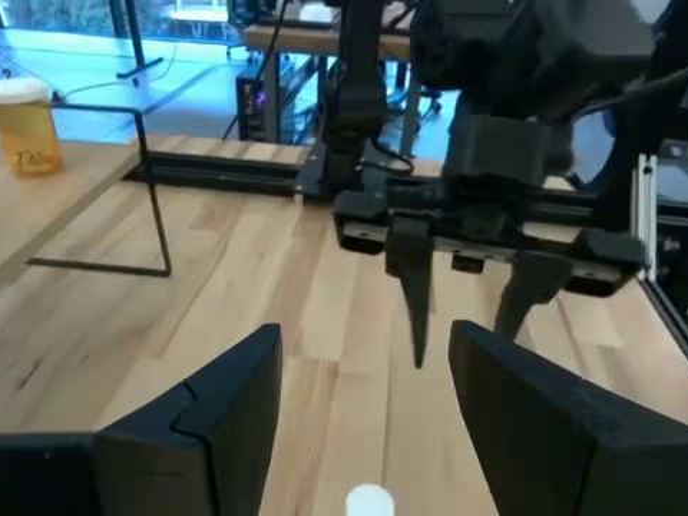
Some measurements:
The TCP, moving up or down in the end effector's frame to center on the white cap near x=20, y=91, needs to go 59 mm up.
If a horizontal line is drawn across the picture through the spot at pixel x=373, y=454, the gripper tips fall above it.
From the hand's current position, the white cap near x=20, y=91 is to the left.
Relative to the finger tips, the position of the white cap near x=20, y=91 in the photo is higher.
